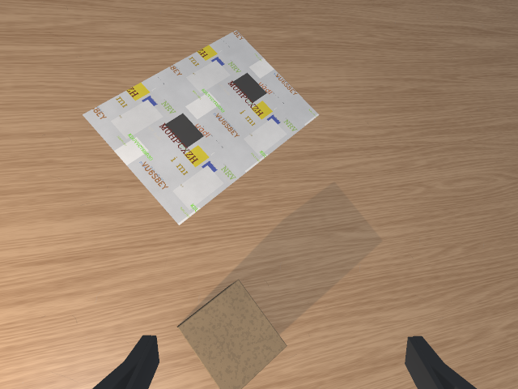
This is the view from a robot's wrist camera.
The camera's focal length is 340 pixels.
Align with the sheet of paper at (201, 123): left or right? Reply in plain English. Left!
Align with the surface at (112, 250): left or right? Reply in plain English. Left!
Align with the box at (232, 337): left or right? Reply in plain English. Left!
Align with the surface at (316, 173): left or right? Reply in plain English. Right!
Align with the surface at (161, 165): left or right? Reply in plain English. Left!
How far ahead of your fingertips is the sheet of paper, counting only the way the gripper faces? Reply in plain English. The sheet of paper: 15.8in.
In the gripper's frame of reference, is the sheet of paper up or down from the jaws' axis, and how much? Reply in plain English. Approximately 2.8in up.
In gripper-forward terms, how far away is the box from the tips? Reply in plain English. It's 7.1in.
